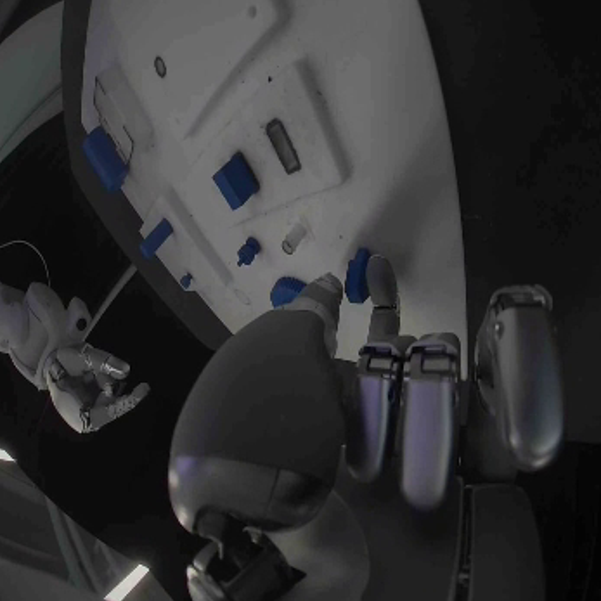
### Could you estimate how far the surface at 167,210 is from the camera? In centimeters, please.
21.8

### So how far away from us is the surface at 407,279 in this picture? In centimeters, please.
12.8

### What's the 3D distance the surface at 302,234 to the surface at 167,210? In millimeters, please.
158

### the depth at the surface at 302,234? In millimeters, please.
152

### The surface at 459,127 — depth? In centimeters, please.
7.1

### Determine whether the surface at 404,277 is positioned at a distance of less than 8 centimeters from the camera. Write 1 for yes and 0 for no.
0

